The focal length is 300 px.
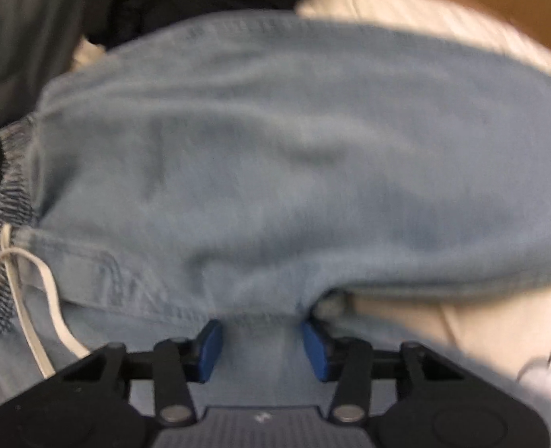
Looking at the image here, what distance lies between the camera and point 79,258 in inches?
7.74

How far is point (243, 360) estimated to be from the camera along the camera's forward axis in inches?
6.35

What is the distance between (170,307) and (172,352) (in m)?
0.099

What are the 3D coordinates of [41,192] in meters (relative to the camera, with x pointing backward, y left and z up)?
(-0.212, 0.219, 0.036)

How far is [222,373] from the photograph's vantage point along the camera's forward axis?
159 mm

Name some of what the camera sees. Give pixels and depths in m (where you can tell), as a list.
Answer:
- elastic waistband (7, 223)
- white drawstring (54, 302): 0.182 m

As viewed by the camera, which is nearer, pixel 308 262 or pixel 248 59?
pixel 308 262

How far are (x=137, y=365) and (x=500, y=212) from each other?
21.2 cm

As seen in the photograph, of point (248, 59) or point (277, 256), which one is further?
point (248, 59)

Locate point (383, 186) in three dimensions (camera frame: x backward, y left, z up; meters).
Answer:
(-0.167, -0.065, 0.023)

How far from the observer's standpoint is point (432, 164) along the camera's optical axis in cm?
16.9

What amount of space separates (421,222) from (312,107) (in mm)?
104

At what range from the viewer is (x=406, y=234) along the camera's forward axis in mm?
161

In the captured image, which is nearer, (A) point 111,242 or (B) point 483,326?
(B) point 483,326

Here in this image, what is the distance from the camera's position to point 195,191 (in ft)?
0.620

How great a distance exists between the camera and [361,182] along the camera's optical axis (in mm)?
171

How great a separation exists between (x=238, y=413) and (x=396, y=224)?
140mm

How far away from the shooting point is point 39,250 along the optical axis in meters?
0.201
